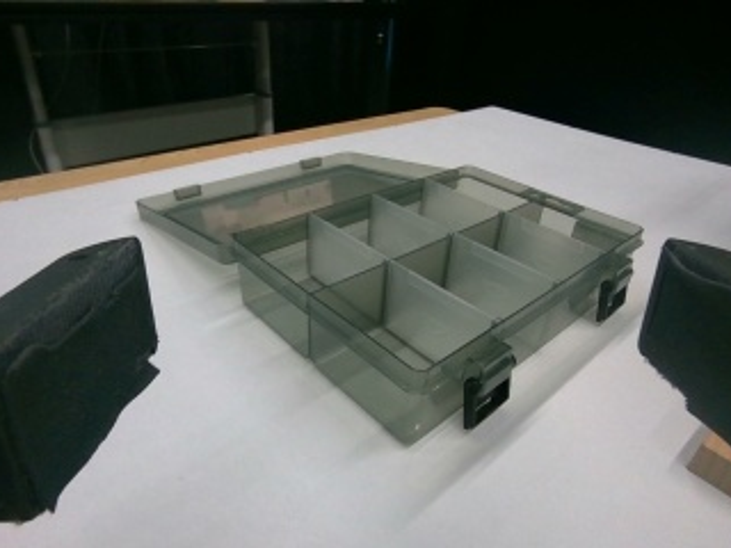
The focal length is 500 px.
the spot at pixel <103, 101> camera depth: 1.781m
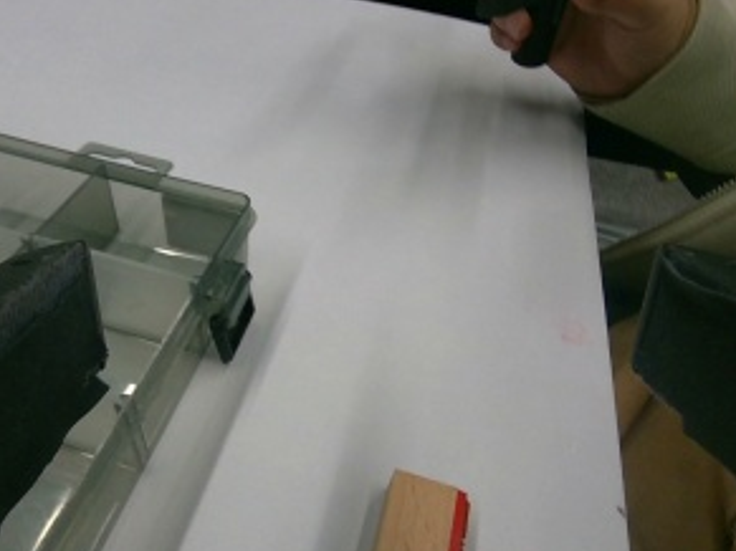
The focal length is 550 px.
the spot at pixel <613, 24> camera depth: 0.309m
